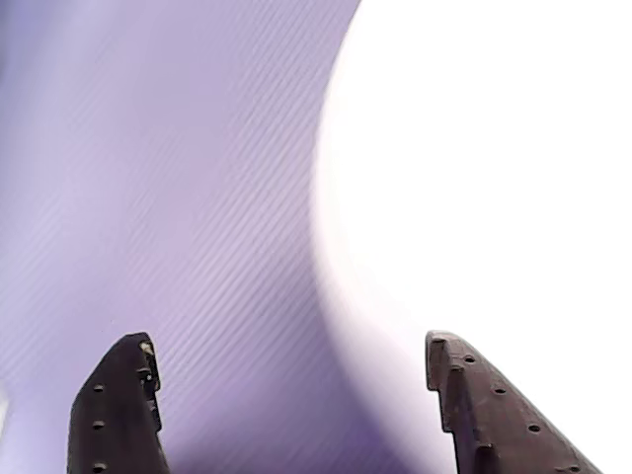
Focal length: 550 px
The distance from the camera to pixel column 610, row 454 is 17.1 centimeters.
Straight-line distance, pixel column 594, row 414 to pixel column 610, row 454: 1.9 centimeters.
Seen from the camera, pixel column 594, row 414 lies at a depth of 17.9 centimeters.
